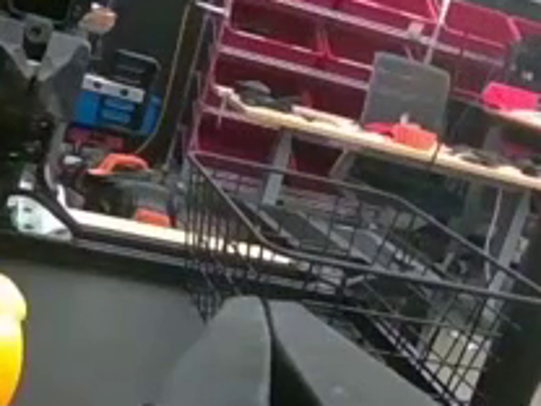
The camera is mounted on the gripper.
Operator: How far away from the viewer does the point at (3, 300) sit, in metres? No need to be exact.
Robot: Approximately 0.4 metres.
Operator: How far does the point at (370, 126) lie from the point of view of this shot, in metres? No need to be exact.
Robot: Approximately 3.8 metres.
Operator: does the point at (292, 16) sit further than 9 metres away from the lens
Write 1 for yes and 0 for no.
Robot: 0
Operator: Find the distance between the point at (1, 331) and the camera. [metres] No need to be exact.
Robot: Approximately 0.4 metres.
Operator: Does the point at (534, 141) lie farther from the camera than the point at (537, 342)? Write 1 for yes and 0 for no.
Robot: 1
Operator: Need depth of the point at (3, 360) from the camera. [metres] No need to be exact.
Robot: Approximately 0.4 metres.
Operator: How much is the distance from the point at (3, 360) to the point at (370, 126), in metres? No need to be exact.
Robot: Approximately 3.4 metres.
